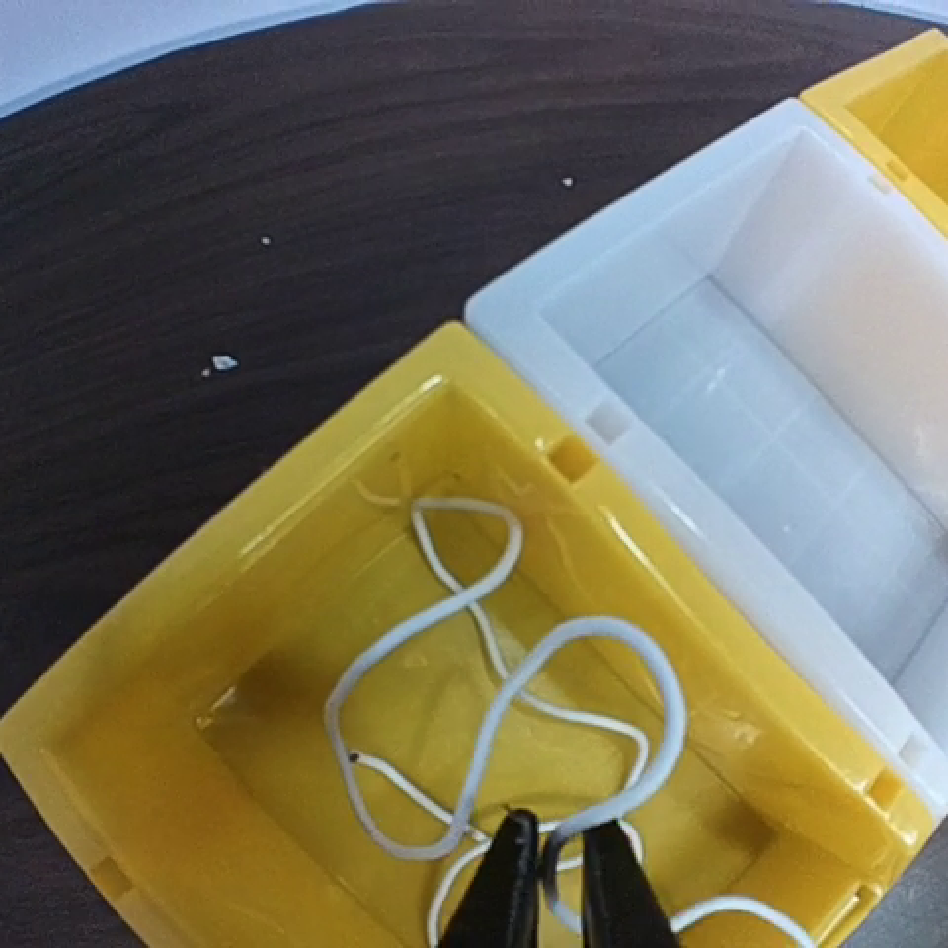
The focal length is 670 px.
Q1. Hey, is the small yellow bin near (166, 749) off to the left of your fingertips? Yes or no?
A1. yes

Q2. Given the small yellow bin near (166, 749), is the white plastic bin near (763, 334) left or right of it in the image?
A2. right

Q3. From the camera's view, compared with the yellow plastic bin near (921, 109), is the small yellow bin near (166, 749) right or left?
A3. left

